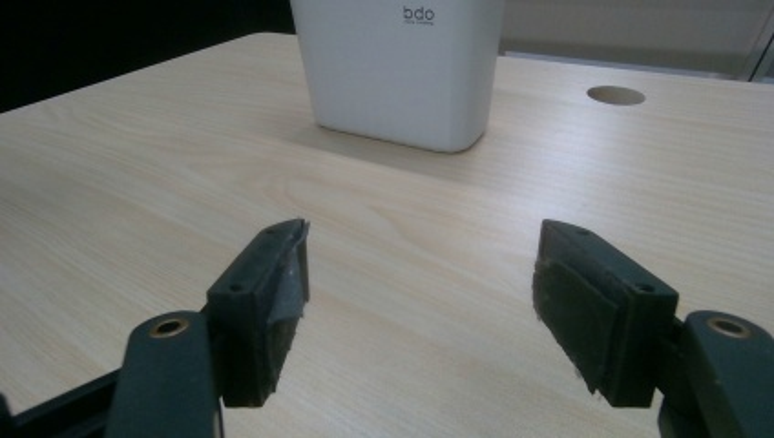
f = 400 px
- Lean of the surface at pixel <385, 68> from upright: 4°
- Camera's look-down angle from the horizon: 38°
